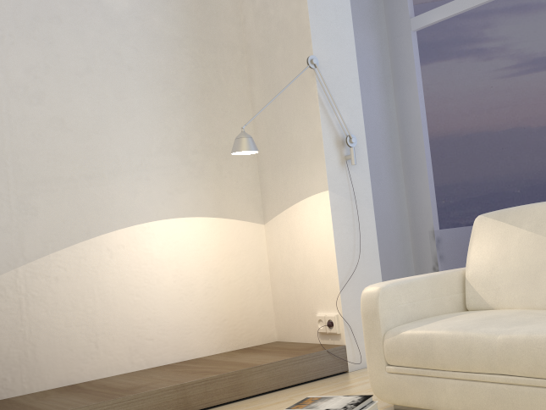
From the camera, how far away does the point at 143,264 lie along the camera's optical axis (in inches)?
178

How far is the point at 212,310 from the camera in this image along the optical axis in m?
4.75

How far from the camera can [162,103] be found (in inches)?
185

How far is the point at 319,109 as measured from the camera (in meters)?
4.50

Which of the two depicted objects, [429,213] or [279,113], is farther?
[429,213]

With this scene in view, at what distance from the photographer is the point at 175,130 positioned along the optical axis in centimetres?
474

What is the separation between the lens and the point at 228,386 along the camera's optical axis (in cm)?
394

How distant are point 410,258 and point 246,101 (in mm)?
3090

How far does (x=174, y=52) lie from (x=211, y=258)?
4.33ft

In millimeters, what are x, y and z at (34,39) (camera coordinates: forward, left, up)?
(4300, 1319, 917)

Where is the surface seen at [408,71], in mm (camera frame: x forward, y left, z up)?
(7377, -1341, 1321)

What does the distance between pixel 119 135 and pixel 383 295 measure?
6.54ft

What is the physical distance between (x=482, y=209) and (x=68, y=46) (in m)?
7.30

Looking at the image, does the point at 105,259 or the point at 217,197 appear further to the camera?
the point at 217,197

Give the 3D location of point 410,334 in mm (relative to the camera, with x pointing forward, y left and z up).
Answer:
(3190, -590, -556)

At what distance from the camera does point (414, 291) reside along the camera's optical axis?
3.48 meters

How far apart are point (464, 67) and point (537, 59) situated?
1.00 m

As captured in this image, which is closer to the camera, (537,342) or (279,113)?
(537,342)

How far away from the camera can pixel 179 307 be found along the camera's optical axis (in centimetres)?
462

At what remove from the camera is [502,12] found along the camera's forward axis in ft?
34.0

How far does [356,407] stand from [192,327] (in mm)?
2012

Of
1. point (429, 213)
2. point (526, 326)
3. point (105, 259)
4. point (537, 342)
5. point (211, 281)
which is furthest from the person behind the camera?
point (429, 213)

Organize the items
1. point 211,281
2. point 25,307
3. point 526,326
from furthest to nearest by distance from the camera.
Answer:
point 211,281
point 25,307
point 526,326
